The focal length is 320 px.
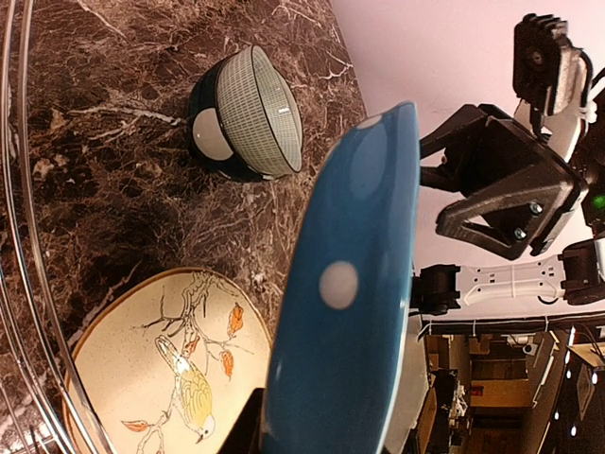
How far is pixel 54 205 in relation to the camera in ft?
0.559

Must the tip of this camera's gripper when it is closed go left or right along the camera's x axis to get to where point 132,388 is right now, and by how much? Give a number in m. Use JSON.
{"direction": "left", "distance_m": 0.116}

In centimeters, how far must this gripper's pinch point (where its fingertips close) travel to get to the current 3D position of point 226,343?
19.1

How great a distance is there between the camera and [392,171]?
0.064 m

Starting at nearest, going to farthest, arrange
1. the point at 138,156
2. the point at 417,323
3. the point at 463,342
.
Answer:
the point at 138,156 → the point at 417,323 → the point at 463,342

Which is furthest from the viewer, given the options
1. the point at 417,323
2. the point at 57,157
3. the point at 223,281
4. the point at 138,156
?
the point at 417,323

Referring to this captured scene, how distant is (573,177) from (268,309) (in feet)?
0.976

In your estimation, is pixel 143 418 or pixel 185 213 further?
pixel 185 213

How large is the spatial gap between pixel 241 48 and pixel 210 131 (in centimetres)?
17.7

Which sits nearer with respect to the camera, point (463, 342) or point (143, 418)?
point (143, 418)

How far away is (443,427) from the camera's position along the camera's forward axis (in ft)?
8.834

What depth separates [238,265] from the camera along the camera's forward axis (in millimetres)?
306

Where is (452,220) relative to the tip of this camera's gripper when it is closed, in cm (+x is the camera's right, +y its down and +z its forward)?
(7.5, -5.8, 5.5)

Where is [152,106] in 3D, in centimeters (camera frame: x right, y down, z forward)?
(-11.7, -10.1, 23.8)

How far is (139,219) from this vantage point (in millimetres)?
225

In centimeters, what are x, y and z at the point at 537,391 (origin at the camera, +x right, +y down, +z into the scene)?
(62.5, 41.9, 59.8)

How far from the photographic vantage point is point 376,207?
61 millimetres

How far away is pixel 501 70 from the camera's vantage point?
1.713ft

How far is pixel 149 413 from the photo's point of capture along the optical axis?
0.195 meters

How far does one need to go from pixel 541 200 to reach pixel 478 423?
19.285 ft

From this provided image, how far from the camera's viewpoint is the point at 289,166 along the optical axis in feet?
0.772

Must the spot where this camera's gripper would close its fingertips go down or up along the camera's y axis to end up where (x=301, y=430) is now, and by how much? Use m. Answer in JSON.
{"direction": "up", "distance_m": 0.017}

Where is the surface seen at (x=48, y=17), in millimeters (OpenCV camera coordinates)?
(-182, -156, 156)

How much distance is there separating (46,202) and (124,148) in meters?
0.074

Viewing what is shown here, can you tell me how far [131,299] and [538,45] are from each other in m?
0.287

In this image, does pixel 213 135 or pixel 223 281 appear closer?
pixel 213 135

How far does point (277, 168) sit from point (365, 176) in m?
0.175
